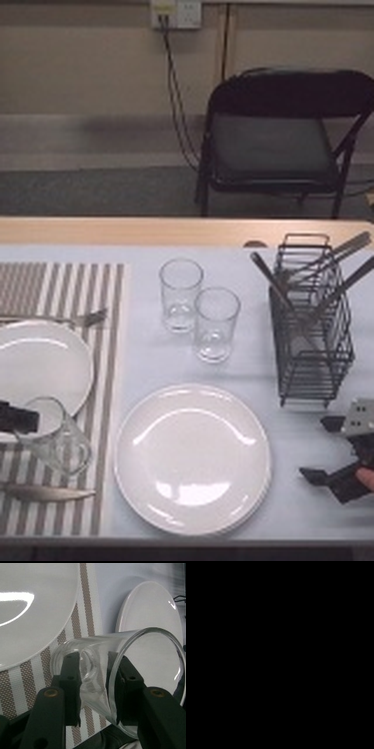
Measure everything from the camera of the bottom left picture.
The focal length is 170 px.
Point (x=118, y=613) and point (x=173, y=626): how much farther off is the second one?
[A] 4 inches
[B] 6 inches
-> A
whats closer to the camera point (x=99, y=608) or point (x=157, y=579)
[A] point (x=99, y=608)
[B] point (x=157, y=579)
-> A
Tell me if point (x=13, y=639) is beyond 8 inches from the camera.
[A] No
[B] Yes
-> A
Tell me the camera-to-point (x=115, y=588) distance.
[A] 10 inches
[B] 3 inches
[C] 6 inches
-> A
